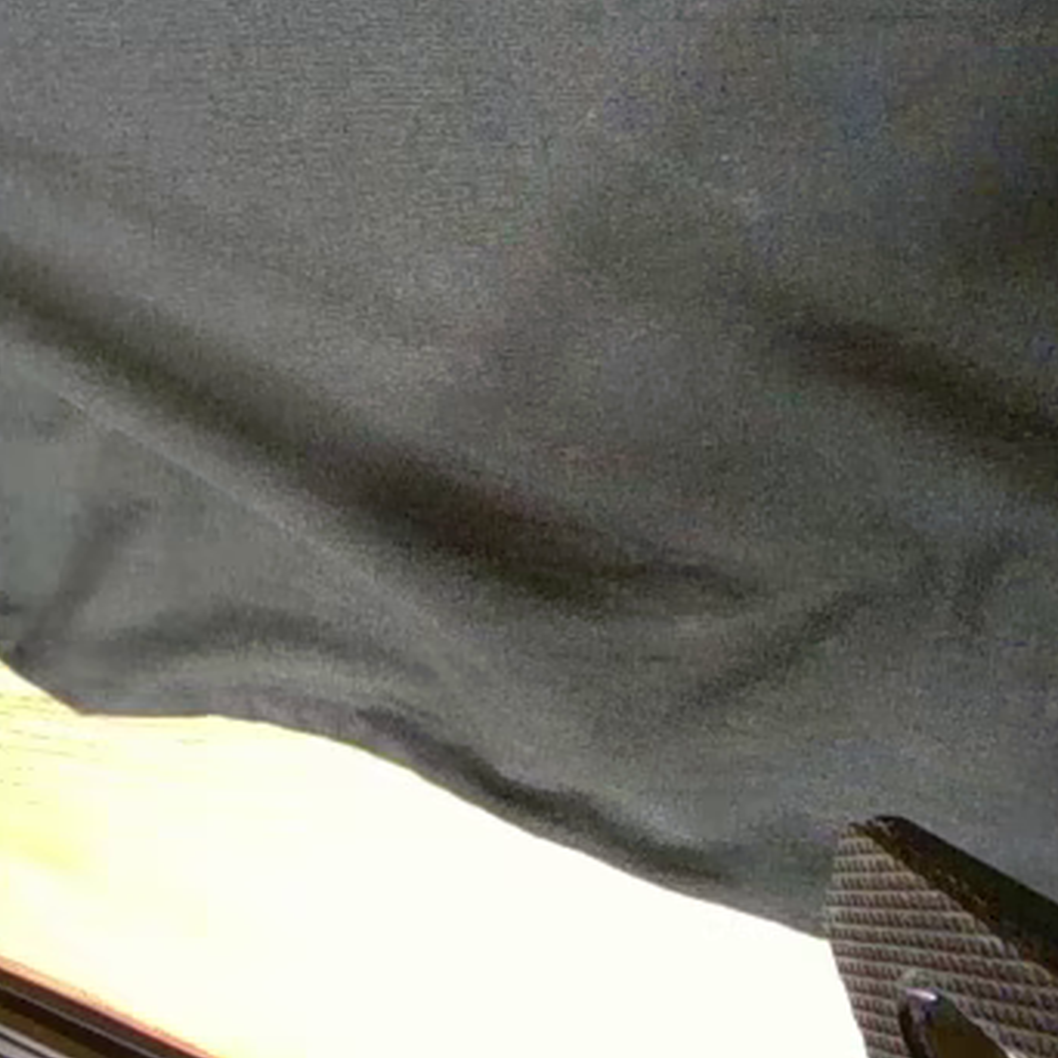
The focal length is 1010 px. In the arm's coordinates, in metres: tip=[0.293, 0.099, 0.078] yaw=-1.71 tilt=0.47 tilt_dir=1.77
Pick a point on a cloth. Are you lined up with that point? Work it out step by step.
Cloth: pixel (623, 378)
Spot straight below the gripper: (635, 448)
Offset right in the image ≈ -0.004 m
Offset up in the image ≈ 0.012 m
Image right, in the arm's axes = (cos(yaw), sin(yaw)) = (cos(-1.71), sin(-1.71)) = (-0.139, -0.990)
Image up, in the arm's axes = (-sin(yaw), cos(yaw)) = (0.990, -0.139)
Move = offset right × image right + offset up × image up = -0.004 × (-0.139, -0.990) + 0.012 × (0.990, -0.139) = (0.012, 0.002) m
New position = tip + move = (0.293, 0.099) + (0.012, 0.002) = (0.305, 0.101) m
Length of the move = √(0.012² + 0.002²) = 0.012 m
Lined up (within 0.02 m)? 0.012 < 0.02, so yes
